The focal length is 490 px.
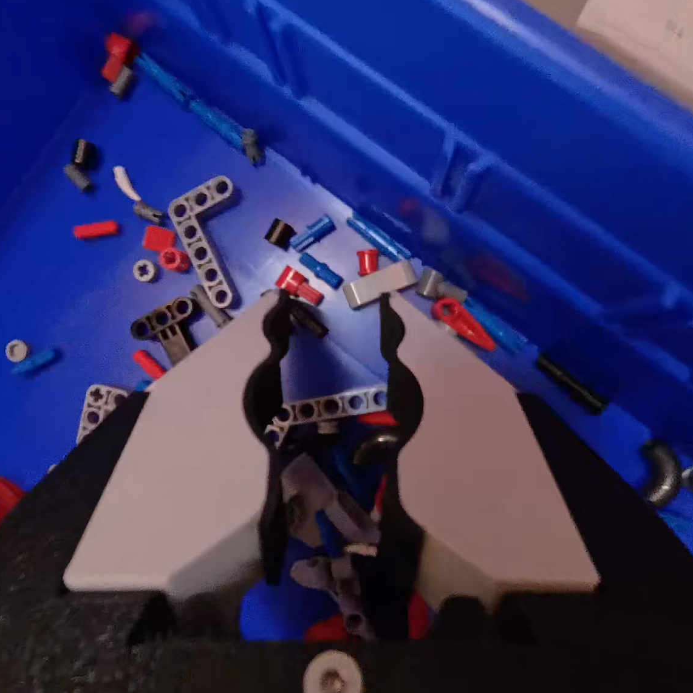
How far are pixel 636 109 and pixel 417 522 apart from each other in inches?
2.43

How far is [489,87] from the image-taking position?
0.074m

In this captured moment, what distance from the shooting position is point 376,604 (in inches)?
6.42

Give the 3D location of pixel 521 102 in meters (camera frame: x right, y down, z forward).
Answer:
(0.026, -0.036, 0.072)

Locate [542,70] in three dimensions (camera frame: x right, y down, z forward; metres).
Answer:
(0.026, -0.036, 0.065)

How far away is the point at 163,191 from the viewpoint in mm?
170

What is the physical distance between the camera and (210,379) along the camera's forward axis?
9.8 cm

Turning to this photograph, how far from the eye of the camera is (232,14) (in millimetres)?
105

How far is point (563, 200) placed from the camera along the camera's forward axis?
0.085 m

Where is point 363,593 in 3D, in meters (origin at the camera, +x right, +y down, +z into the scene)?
(0.006, 0.082, 0.163)

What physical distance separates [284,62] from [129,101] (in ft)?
0.314

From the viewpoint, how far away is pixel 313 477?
0.159 m

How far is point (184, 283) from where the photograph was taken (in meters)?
0.170

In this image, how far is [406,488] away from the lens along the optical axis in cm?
7.6

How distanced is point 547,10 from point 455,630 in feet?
0.602
